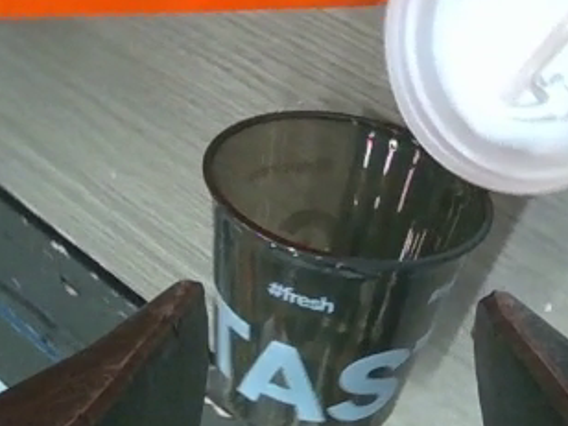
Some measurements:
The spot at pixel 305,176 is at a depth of 27 centimeters.
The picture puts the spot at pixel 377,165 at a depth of 27 centimeters.
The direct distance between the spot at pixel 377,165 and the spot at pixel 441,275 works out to 6 centimeters.
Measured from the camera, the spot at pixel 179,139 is 34 centimeters away.
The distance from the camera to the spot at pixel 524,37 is 24 centimeters.
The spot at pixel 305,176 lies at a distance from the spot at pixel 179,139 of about 9 centimeters.
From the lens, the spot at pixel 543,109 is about 24 centimeters away.
